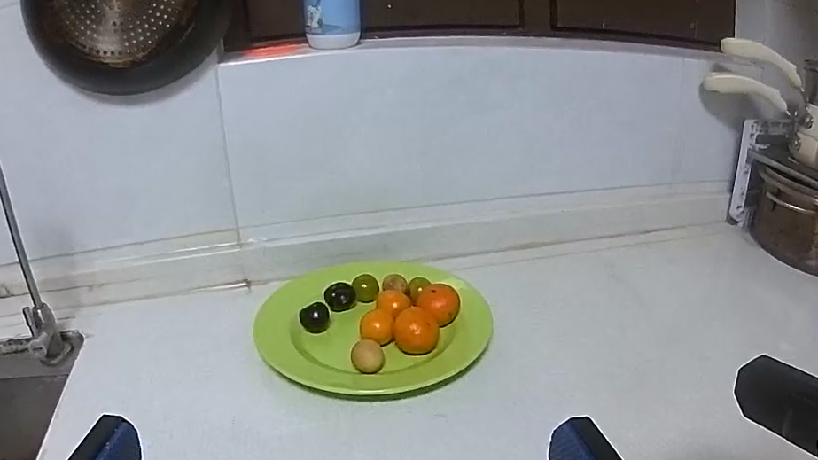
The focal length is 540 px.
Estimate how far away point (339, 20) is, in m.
0.52
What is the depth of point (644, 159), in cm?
63.6
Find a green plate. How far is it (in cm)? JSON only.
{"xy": [314, 360], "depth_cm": 46.6}
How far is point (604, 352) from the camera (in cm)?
45.3
